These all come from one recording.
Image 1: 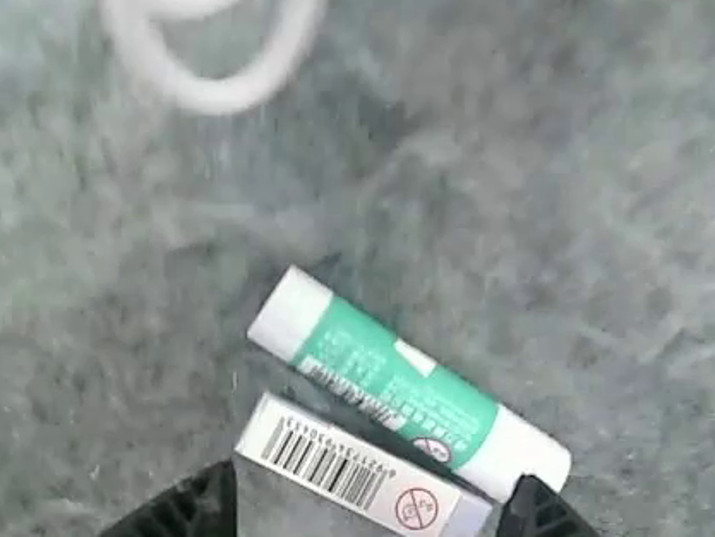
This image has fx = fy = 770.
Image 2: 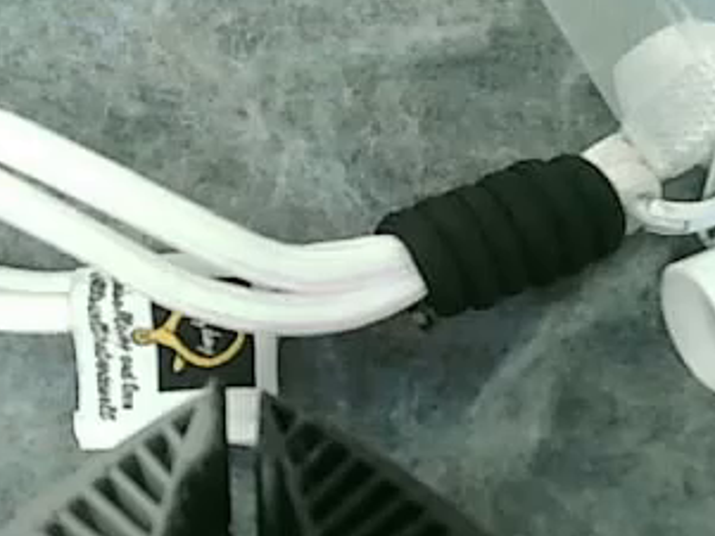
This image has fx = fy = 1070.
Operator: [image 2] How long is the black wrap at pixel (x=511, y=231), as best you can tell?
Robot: 32 millimetres
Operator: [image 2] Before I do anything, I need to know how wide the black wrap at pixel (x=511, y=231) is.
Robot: 18 millimetres
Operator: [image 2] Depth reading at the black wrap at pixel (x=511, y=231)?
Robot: 155 millimetres
